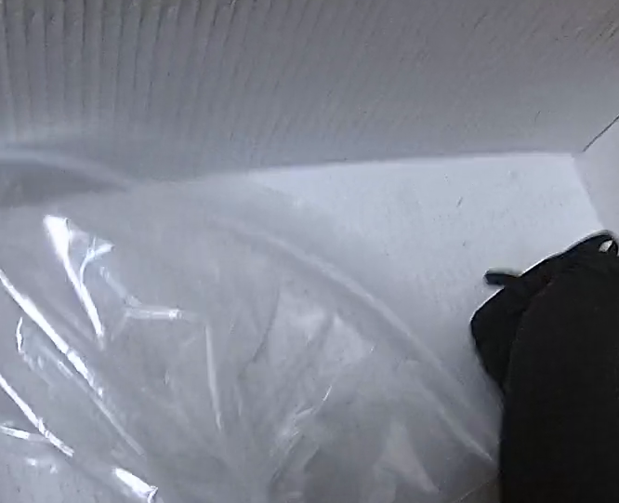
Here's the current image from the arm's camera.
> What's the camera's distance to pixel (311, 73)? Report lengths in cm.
It's about 18.1 centimetres away.
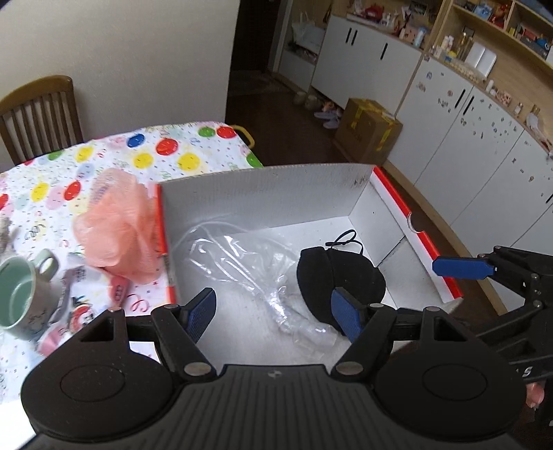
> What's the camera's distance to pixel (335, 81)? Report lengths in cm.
It's about 190.1 centimetres away.
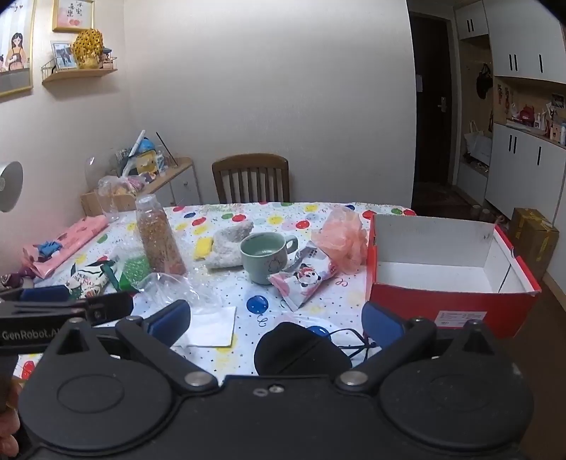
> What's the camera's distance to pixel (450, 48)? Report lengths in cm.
It's about 181.5 centimetres away.
